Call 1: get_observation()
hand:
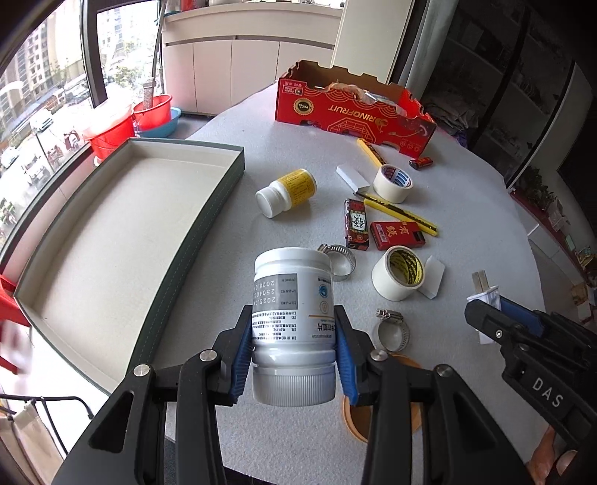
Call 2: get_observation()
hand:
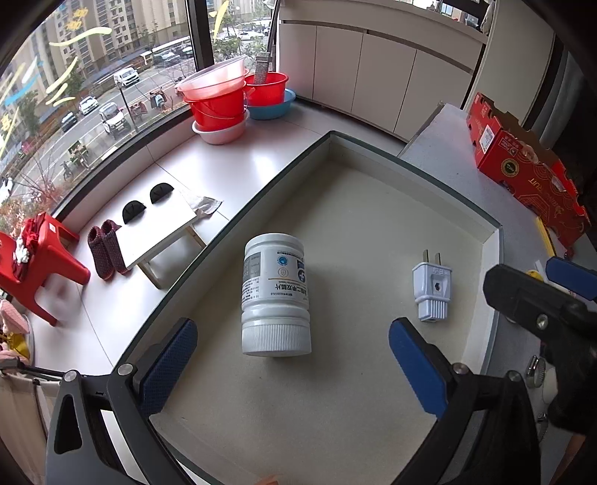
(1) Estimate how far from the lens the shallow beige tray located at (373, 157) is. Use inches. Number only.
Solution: 8.0
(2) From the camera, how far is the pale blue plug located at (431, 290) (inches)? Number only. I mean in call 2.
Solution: 5.6
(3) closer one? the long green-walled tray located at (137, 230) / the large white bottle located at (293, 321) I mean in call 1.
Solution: large white bottle
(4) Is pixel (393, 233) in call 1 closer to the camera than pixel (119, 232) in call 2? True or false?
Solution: True.
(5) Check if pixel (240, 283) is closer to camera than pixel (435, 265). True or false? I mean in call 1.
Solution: True.
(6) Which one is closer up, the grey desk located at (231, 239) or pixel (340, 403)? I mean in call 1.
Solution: pixel (340, 403)
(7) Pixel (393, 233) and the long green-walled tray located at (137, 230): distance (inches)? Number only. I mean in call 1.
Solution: 11.4
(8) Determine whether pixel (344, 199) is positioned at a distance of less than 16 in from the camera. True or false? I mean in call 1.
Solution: True.
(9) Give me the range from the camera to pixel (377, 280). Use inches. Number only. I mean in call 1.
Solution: 8.2
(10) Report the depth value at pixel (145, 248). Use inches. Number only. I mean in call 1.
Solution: 7.9
